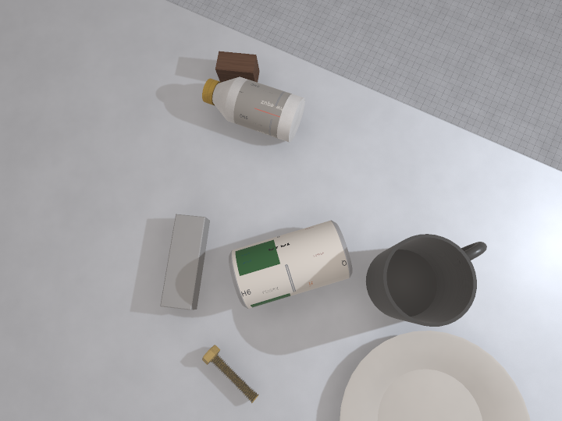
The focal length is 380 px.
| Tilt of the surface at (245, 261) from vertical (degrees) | 66 |
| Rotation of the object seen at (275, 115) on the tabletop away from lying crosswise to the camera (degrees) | 22 |
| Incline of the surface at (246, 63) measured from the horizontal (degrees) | 0 |
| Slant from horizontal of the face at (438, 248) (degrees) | 90 |
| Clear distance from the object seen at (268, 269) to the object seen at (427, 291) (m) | 0.020 |
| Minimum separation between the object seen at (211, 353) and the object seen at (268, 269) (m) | 0.058 |
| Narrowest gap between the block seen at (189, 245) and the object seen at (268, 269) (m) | 0.037 |
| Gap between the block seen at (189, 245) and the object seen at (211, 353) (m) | 0.045 |
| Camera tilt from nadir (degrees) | 13 |
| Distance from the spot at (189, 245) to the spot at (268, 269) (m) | 0.108 |
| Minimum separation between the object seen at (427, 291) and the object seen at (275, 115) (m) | 0.169 |
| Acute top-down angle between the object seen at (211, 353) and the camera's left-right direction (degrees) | 42 |
